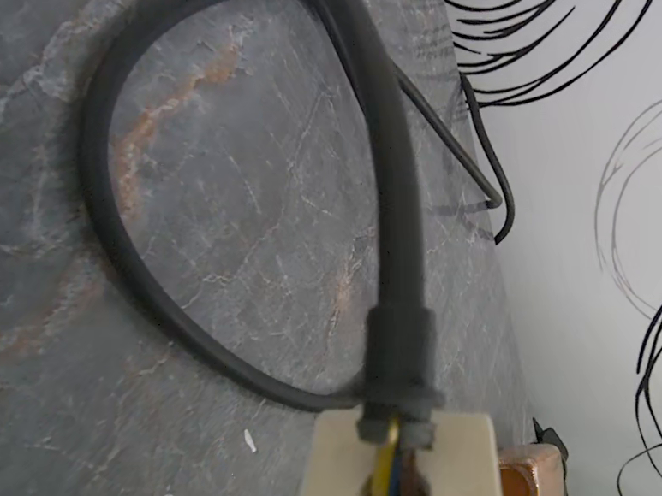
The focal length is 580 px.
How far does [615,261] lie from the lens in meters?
0.500

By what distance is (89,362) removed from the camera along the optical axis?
0.513ft

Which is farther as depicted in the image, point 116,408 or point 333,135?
point 333,135

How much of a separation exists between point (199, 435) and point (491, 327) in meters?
0.318

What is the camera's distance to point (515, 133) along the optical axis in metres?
0.512

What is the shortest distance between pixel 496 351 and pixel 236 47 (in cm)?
31.6

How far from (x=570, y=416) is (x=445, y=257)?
29.9cm

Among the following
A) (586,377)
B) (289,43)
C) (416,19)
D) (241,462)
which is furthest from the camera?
(586,377)

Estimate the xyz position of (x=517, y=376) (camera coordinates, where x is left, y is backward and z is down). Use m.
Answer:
(-0.170, -0.492, 0.109)

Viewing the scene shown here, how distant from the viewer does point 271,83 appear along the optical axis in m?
0.245

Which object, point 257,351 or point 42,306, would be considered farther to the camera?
point 257,351

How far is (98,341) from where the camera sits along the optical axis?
160 millimetres

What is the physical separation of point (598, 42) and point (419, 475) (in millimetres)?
477

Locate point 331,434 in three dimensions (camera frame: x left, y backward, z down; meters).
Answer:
(0.000, -0.080, 0.025)

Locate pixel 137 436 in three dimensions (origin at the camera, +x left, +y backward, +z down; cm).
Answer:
(5.2, -16.4, 5.0)

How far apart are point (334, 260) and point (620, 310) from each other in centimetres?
37.1

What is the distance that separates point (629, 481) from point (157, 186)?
0.583 m

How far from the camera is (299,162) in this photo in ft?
0.827

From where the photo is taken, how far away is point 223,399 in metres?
0.192

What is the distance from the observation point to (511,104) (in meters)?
0.507

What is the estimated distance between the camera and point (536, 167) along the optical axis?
0.511m

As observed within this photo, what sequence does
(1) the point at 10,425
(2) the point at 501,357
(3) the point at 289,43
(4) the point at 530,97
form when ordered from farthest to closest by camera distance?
(4) the point at 530,97, (2) the point at 501,357, (3) the point at 289,43, (1) the point at 10,425

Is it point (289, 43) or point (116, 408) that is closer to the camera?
point (116, 408)
